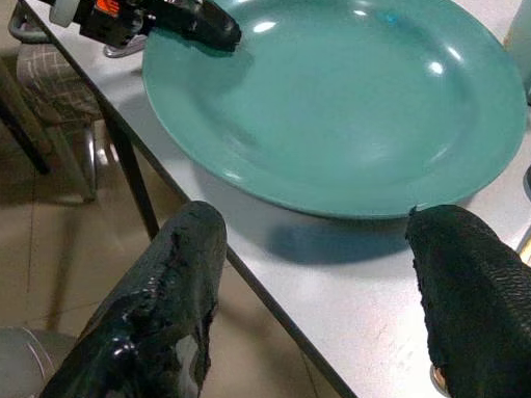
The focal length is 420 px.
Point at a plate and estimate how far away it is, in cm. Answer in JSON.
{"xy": [330, 78], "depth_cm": 28.5}
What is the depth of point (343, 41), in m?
0.31
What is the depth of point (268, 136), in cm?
25.3
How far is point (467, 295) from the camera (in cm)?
7.0
